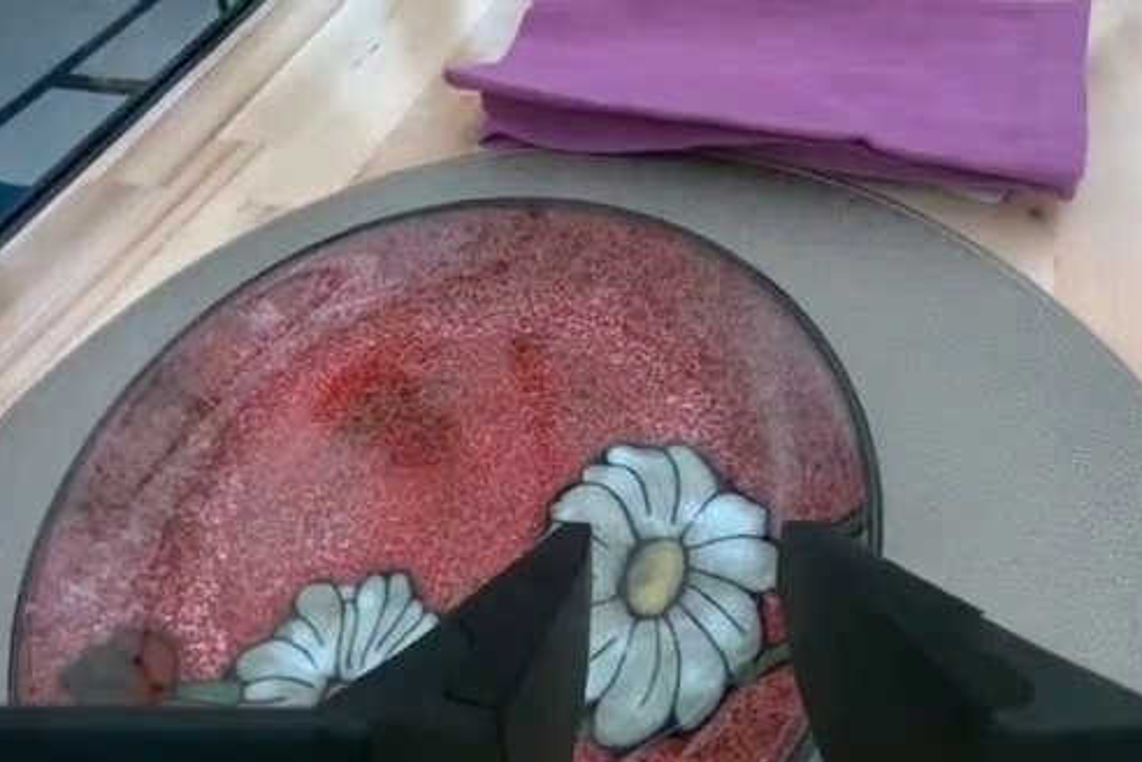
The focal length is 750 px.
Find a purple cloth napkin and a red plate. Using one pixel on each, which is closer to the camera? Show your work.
Purple cloth napkin: at (924, 91), depth ≈ 27.4 cm
Red plate: at (518, 363), depth ≈ 22.7 cm
Comparison: 22.7 < 27.4
Closer to the camera: red plate
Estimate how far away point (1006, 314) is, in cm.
23.0
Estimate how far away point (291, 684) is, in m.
0.178
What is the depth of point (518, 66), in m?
0.307
